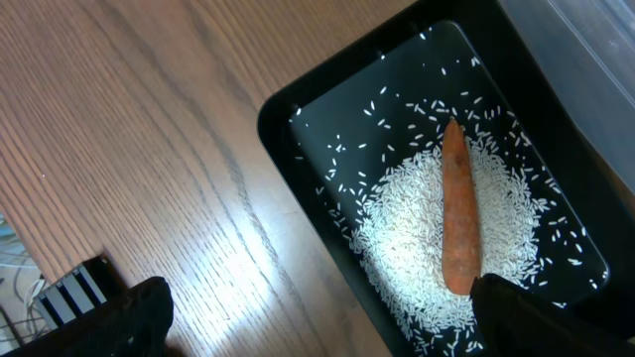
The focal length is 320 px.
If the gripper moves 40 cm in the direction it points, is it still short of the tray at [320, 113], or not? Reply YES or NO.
NO

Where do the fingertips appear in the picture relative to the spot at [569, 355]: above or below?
above

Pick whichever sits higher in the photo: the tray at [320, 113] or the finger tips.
the tray at [320, 113]

